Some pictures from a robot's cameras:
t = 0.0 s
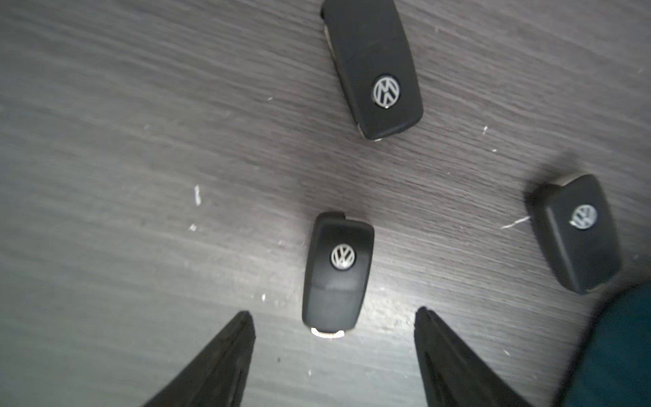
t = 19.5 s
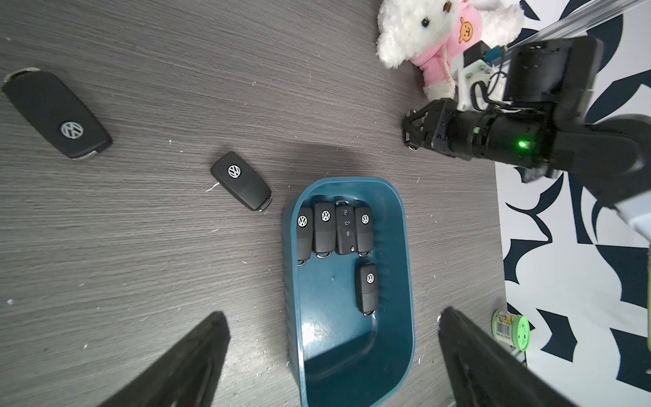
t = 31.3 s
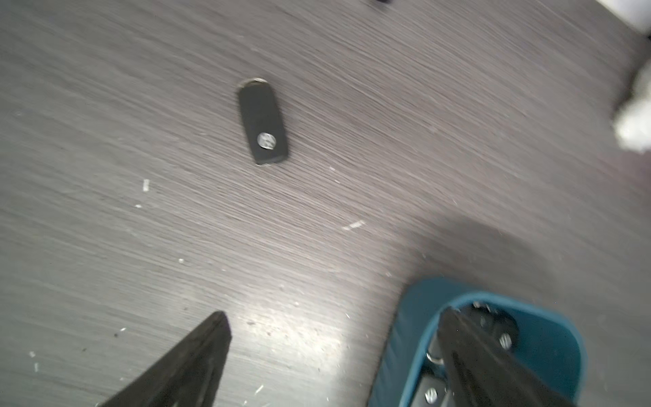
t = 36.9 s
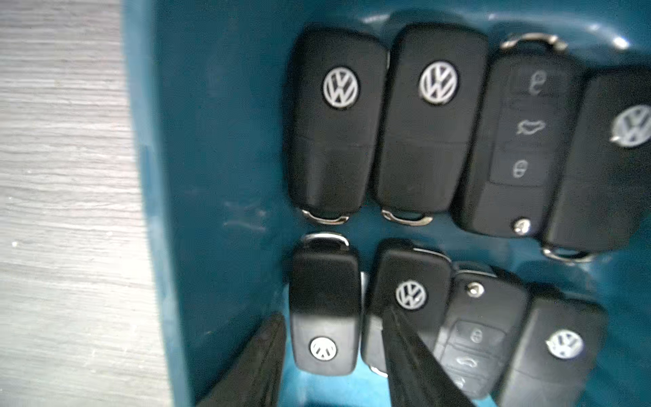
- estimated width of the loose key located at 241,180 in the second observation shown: 3.5 cm
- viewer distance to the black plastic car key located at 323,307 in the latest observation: 10.5 cm
